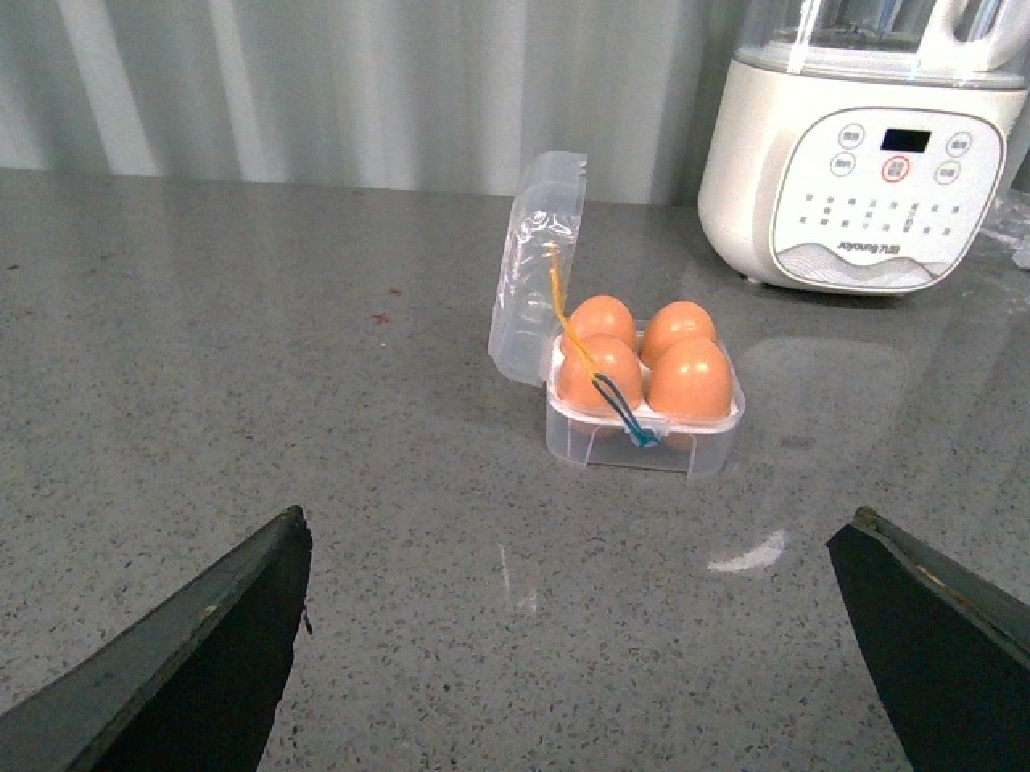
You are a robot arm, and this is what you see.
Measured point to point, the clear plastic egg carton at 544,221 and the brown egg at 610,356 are 3 inches apart.
